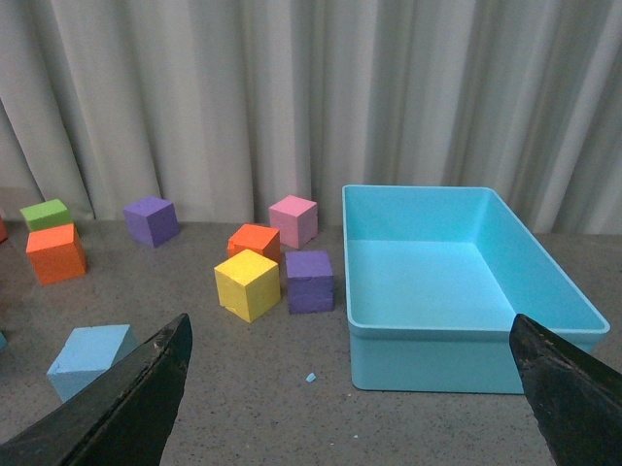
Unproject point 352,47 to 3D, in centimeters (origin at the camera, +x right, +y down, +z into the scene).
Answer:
(6.4, -30.0, 60.5)

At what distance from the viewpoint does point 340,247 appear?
66.6cm

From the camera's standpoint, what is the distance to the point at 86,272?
59.4cm

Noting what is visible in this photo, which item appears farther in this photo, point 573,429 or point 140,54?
point 140,54

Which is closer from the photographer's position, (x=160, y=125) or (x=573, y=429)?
(x=573, y=429)

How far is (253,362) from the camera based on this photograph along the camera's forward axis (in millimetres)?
440

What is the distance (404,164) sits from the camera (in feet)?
2.358

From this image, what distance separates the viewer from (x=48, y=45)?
60.4cm

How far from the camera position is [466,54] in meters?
0.576

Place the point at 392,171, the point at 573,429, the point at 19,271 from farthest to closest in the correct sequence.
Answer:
the point at 392,171 > the point at 19,271 > the point at 573,429

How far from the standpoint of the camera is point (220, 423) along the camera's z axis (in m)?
0.374

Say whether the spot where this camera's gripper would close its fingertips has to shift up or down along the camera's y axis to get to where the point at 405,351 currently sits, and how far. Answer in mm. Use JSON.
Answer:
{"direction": "down", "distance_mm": 85}

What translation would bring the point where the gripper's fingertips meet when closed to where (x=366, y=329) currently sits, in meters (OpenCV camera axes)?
(0.041, 0.060, 0.245)

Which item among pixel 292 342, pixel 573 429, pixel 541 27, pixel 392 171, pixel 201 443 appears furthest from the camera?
pixel 392 171

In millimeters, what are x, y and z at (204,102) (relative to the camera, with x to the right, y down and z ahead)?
(-172, -217, 618)

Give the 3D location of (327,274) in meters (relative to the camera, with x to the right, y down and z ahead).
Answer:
(0.019, 0.046, 0.488)

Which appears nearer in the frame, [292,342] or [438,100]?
[292,342]

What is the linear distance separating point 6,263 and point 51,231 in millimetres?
117

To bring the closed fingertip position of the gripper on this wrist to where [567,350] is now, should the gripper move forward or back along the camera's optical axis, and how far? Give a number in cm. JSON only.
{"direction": "back", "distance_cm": 1.8}

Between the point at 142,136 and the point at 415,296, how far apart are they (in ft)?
1.695

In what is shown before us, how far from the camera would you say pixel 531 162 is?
69.4 cm

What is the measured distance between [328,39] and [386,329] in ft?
1.587

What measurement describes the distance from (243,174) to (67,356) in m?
0.419

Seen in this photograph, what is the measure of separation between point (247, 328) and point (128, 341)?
14.0 centimetres

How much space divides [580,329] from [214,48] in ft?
1.950

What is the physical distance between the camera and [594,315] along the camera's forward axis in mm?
361

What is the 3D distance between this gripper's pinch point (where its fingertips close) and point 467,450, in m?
0.331
